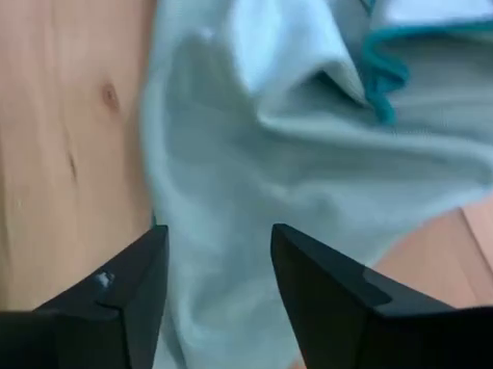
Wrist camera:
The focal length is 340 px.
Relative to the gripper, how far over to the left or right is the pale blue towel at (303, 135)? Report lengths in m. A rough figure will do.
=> 0.03 to the right
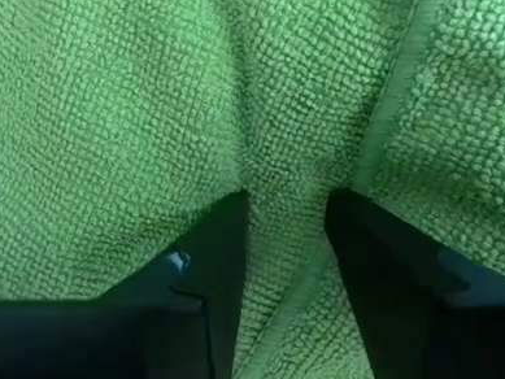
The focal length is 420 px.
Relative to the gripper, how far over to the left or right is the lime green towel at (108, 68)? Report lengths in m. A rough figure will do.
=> 0.05 to the left
